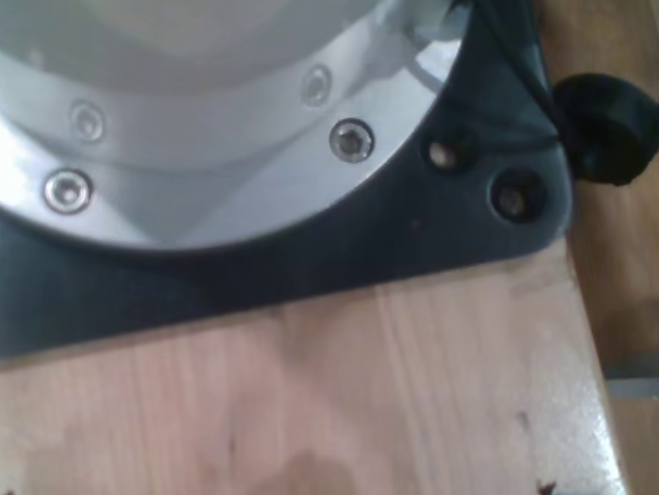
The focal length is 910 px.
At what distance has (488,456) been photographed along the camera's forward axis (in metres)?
0.19

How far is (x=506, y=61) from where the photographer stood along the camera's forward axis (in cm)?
18.5

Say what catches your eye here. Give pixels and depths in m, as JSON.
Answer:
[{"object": "black base plate", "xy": [191, 292], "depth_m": 0.163}]

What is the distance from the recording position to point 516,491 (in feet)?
0.61

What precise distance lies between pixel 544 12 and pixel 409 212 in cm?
103.7

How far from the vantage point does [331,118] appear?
0.12 meters

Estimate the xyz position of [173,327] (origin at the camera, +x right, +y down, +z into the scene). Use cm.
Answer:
(-3.1, 1.6, 18.2)

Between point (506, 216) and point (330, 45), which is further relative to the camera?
point (506, 216)

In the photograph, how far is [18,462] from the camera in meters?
0.17

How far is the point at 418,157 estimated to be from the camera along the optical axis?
0.564ft

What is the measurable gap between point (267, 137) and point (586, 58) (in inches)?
42.88

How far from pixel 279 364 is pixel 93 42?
108 mm

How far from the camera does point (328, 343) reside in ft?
0.61

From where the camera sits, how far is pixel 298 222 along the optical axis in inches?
6.52

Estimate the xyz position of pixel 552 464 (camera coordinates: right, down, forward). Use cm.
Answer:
(4.6, 4.5, 18.9)

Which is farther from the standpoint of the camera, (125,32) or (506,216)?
(506,216)

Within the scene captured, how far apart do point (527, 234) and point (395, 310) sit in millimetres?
32

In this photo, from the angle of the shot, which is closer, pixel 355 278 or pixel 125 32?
pixel 125 32
